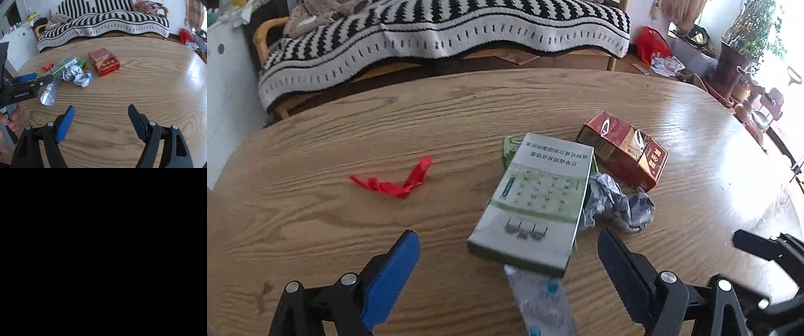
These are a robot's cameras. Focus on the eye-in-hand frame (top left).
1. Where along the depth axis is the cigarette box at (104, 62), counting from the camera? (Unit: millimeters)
That's 207 millimeters.
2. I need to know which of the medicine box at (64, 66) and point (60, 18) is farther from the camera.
That would be point (60, 18).
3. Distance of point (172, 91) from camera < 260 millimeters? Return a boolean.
true
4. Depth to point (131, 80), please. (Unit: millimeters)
193 millimeters from the camera.
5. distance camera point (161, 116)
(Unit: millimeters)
Looks like 129 millimeters.
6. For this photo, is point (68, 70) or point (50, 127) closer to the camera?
Point (50, 127) is closer.
